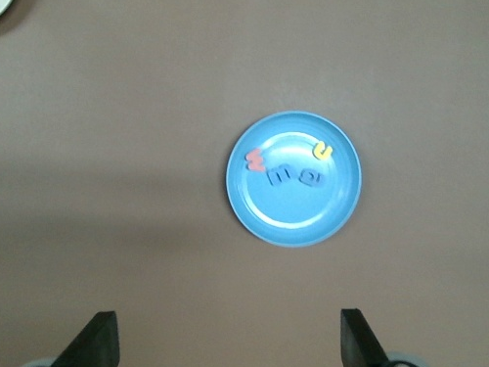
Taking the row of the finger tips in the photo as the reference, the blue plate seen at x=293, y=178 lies above it.
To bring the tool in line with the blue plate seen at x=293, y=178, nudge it right.
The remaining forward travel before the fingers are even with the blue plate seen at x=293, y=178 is 0.41 m.
